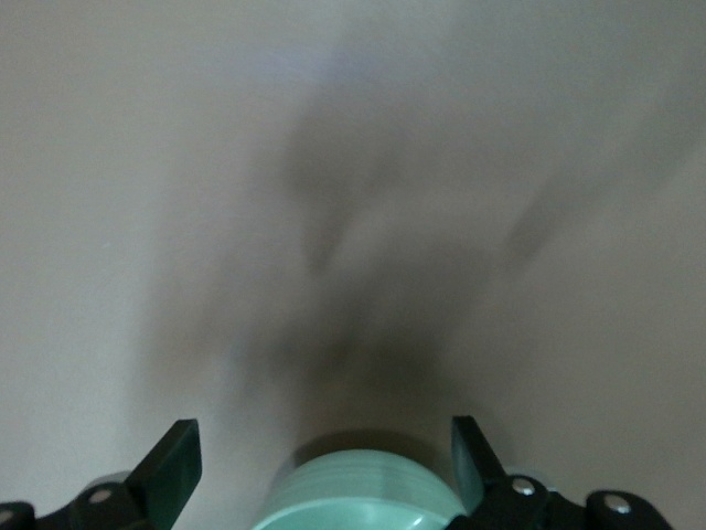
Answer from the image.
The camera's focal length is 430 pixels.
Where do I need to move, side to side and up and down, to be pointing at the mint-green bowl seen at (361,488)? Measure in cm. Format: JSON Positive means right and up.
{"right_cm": 1.4, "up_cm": -4.8}
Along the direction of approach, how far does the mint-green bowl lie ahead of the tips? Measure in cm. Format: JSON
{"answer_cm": 3.0}
